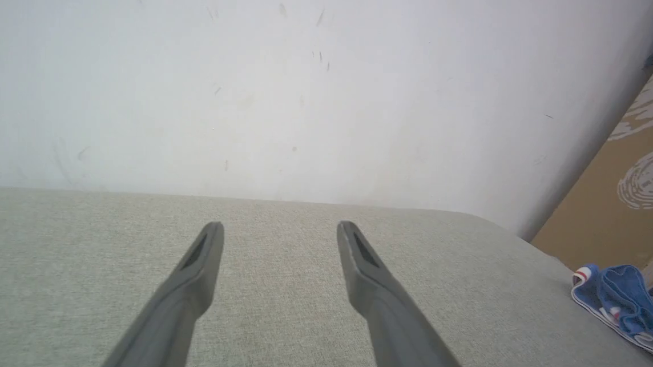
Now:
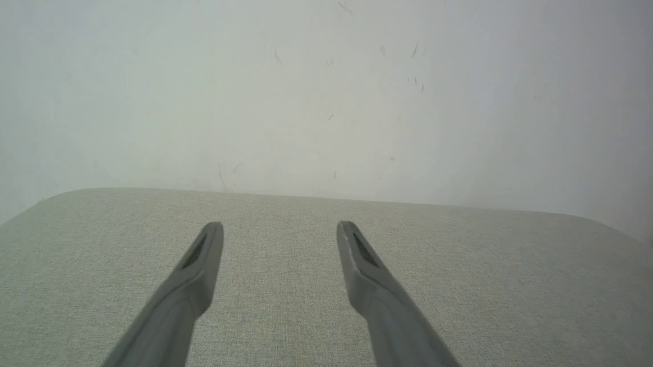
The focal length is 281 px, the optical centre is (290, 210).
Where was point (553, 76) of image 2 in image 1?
[458, 71]
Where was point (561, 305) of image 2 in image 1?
[484, 341]
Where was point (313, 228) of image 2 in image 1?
[169, 250]
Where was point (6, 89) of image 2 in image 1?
out of view
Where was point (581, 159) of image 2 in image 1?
[473, 158]
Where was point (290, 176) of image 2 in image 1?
[165, 164]
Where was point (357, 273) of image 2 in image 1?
on the gripper
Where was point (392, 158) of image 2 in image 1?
[294, 148]
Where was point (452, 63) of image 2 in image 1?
[362, 40]
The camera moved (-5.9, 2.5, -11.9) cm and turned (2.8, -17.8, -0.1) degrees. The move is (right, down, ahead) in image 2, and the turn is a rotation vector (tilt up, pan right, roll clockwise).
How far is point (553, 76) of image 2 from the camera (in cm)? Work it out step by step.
Same point in image 1: (458, 71)
Lens distortion: too large to triangulate
Estimated depth ≈ 55.2 cm
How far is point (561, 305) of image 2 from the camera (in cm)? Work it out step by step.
Same point in image 1: (484, 341)
Lens distortion: too large to triangulate
Estimated depth ≈ 29.5 cm
